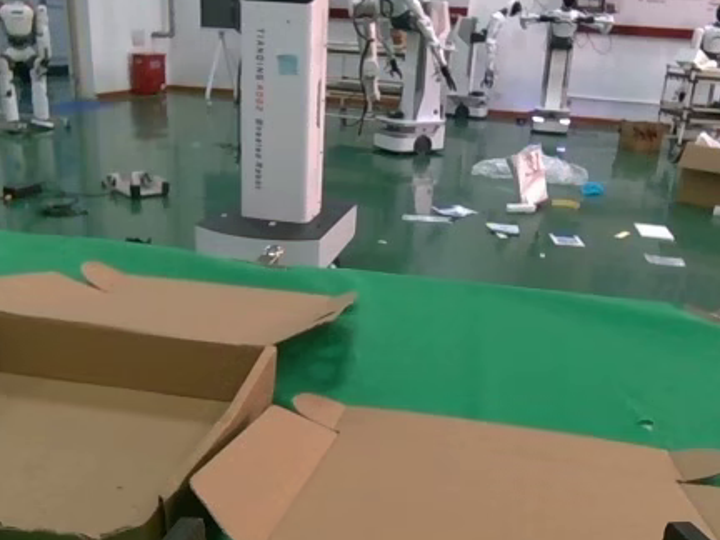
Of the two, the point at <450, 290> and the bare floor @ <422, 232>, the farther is the bare floor @ <422, 232>.
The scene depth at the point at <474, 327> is 67cm.
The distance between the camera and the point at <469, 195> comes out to 432cm.
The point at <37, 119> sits 567cm from the camera.
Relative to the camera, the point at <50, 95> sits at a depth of 659cm.
